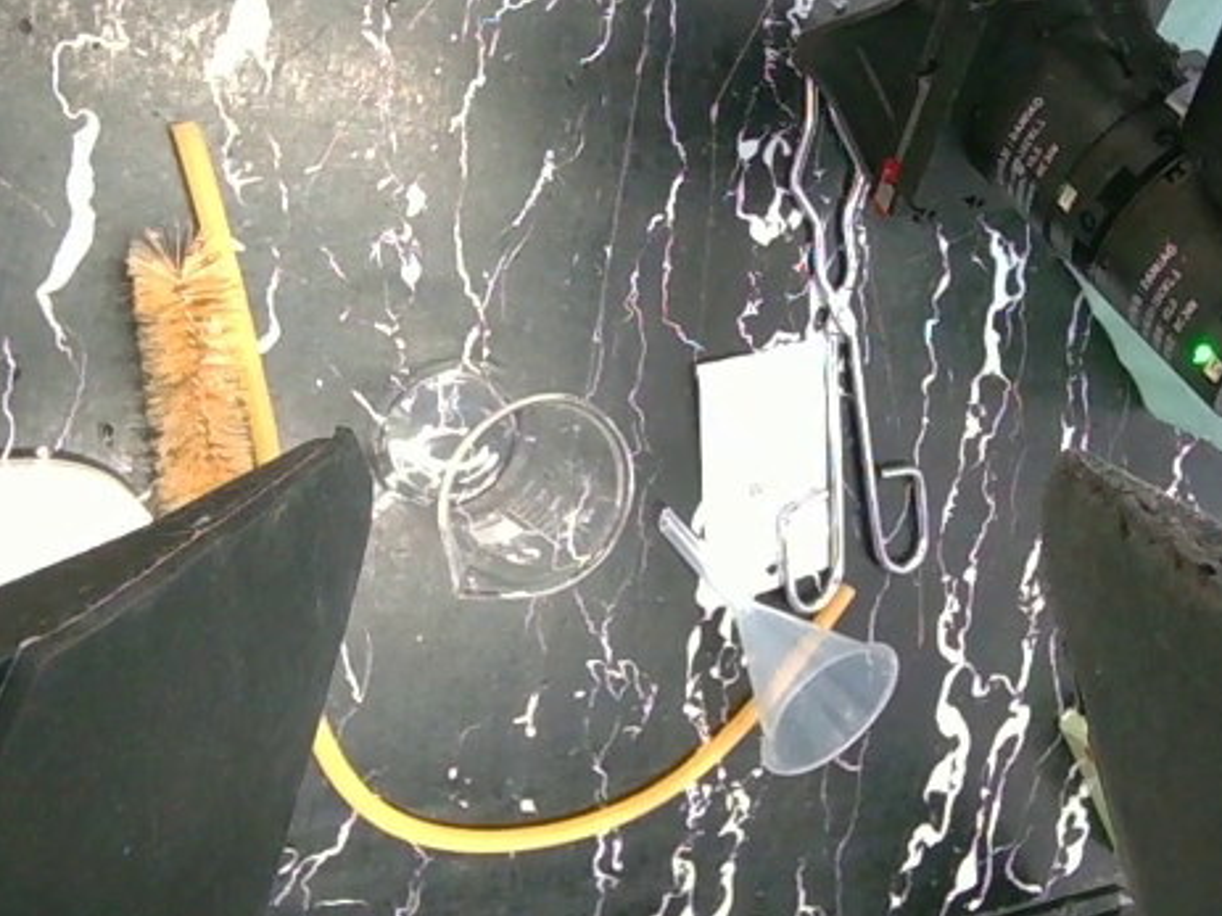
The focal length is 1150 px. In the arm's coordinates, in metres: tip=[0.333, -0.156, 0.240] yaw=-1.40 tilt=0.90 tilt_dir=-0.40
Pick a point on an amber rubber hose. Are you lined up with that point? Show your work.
Amber rubber hose: pixel (426, 832)
Going straight down, the gripper lands at: (274, 280)
Gap right in the image ≈ 0.038 m
Gap up in the image ≈ -0.189 m
Image right, in the arm's axes = (cos(yaw), sin(yaw)) = (cos(-1.40), sin(-1.40)) = (0.170, -0.985)
Image up, in the arm's axes = (-sin(yaw), cos(yaw)) = (0.985, 0.170)
Move = gap right × image right + gap up × image up = 0.038 × (0.170, -0.985) + (-0.189) × (0.985, 0.170) = (-0.180, -0.070) m
Goal = tip + move = (0.333, -0.156) + (-0.180, -0.070) = (0.153, -0.226) m
Length of the move = √((-0.180)² + (-0.070)²) = 0.193 m
Lined up (within 0.02 m)? 0.193 ≥ 0.02, so no
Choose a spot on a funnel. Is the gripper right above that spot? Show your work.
Funnel: pixel (822, 679)
Going straight down, the gripper lands at: (274, 280)
Gap right in the image ≈ 0.193 m
Gap up in the image ≈ -0.167 m
Image right, in the arm's axes = (cos(yaw), sin(yaw)) = (cos(-1.40), sin(-1.40)) = (0.170, -0.985)
Image up, in the arm's axes = (-sin(yaw), cos(yaw)) = (0.985, 0.170)
Move = gap right × image right + gap up × image up = 0.193 × (0.170, -0.985) + (-0.167) × (0.985, 0.170) = (-0.132, -0.218) m
Goal = tip + move = (0.333, -0.156) + (-0.132, -0.218) = (0.201, -0.374) m
Length of the move = √((-0.132)² + (-0.218)²) = 0.255 m
Lined up (within 0.02 m)? 0.255 ≥ 0.02, so no
